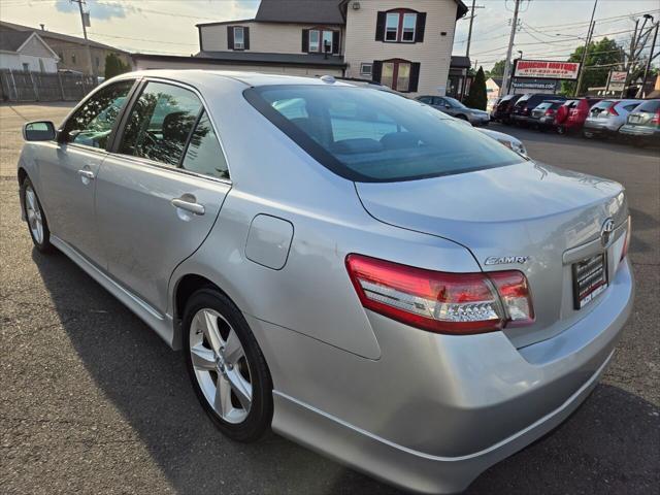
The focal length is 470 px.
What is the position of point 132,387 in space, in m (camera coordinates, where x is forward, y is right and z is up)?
(2.58, -1.08, -0.76)

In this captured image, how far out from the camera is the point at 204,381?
2309 millimetres

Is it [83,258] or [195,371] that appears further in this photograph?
[83,258]

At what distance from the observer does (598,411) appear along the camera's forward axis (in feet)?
8.17

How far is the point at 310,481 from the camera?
2.01m

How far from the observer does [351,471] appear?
2.08 meters

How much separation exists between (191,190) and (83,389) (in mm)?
1296

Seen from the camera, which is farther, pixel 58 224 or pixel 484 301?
pixel 58 224

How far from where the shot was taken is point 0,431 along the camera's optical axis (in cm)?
223

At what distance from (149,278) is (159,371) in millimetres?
593

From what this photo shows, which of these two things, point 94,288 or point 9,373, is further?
point 94,288

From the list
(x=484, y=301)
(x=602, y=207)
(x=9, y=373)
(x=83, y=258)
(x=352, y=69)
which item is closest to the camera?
(x=484, y=301)

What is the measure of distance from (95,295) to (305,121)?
2388 millimetres

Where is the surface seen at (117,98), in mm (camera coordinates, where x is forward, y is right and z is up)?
(3049, -1370, 958)

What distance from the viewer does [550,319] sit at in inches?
63.3

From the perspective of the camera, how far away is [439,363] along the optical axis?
137 centimetres

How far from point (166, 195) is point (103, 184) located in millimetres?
744

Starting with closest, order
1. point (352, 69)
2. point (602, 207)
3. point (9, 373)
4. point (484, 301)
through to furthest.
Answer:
1. point (484, 301)
2. point (602, 207)
3. point (9, 373)
4. point (352, 69)

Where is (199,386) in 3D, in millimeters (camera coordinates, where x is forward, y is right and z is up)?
(2324, -640, -680)

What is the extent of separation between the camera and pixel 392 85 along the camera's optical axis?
29969 mm

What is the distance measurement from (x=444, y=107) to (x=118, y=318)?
2147 centimetres

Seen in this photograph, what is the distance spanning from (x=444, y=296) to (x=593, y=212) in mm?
788

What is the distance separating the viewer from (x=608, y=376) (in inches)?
110
